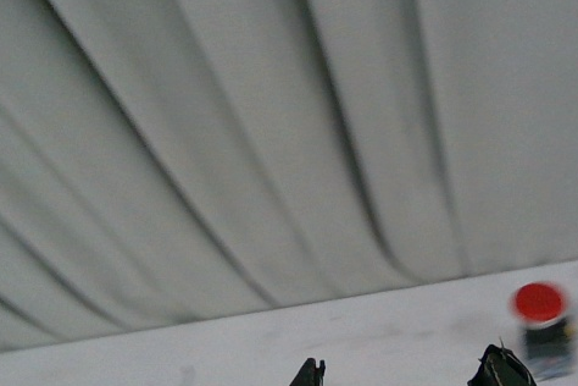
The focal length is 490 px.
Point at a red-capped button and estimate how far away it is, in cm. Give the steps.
Pixel: (540, 301)
Edges: (512, 302), (566, 302)
Size in the image = 566 − 512 = 54 px
Real size ≈ 3.7 cm
Distance = focal length × real size ÷ size in the image = 490 × 3.7 ÷ 54 = 33.6 cm
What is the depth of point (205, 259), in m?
0.507
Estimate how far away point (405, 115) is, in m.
0.357
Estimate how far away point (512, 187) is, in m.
0.398
